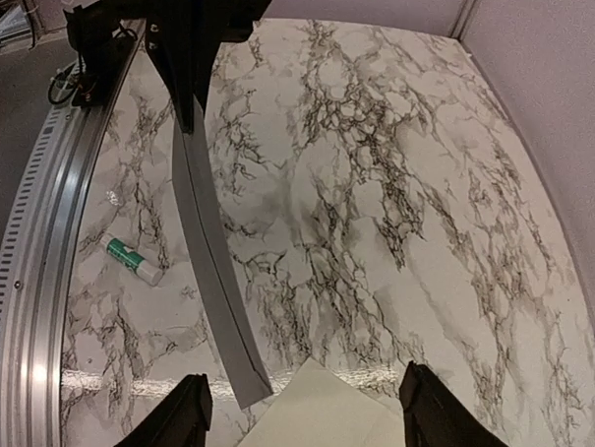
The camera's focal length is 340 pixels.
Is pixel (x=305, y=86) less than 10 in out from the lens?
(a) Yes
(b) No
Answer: (b)
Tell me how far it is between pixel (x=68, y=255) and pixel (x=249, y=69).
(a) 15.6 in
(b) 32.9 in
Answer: (a)
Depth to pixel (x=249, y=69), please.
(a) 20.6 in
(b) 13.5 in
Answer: (a)
